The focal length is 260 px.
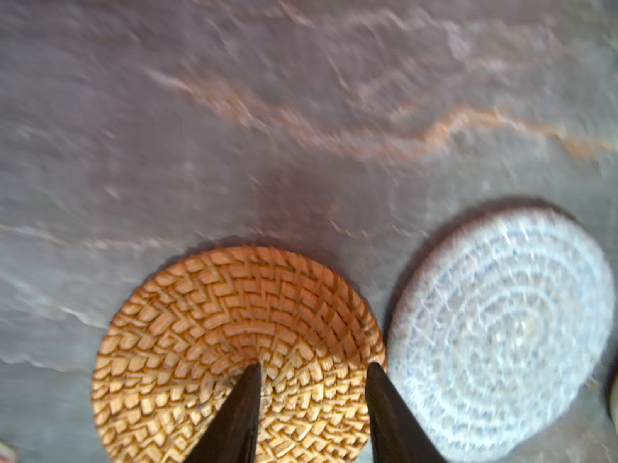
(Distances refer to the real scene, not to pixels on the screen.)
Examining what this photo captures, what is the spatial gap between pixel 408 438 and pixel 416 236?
0.204 feet

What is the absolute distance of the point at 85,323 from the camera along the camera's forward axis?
0.304 ft

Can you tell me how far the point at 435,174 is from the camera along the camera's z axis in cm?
9.8

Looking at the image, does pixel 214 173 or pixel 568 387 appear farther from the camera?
pixel 568 387

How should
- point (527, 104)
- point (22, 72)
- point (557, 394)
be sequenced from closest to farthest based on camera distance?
point (22, 72), point (527, 104), point (557, 394)

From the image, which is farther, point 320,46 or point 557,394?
point 557,394

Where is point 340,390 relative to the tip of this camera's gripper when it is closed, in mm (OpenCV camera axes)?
(11, 7, 7)

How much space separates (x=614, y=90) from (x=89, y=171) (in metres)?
0.195

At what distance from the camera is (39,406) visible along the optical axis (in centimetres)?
9.6

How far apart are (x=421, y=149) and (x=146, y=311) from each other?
112mm

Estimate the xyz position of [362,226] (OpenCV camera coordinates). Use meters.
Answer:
(0.020, -0.002, 0.098)

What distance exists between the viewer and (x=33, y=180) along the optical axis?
0.083 meters

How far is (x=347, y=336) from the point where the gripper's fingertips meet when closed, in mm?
19

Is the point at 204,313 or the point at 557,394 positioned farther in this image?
the point at 557,394

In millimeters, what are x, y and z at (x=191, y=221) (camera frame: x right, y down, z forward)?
(-40, -3, 91)

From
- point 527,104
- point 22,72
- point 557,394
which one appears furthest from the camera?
point 557,394

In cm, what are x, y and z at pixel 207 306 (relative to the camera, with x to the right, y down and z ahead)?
(-3.5, 2.5, 9.2)

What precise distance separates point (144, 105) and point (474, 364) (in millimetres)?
155

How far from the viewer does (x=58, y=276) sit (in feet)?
0.291

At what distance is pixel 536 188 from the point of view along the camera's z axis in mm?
105

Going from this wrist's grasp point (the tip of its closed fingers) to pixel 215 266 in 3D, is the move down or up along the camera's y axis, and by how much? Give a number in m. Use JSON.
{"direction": "up", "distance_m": 0.039}

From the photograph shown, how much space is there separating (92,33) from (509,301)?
0.560 feet

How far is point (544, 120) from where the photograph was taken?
10.0 cm

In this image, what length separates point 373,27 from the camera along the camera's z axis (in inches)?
3.39

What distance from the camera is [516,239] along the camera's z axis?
0.103 m

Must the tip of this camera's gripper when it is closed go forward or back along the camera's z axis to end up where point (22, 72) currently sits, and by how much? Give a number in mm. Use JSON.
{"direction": "back", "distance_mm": 17}

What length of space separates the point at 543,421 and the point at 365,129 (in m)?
0.155
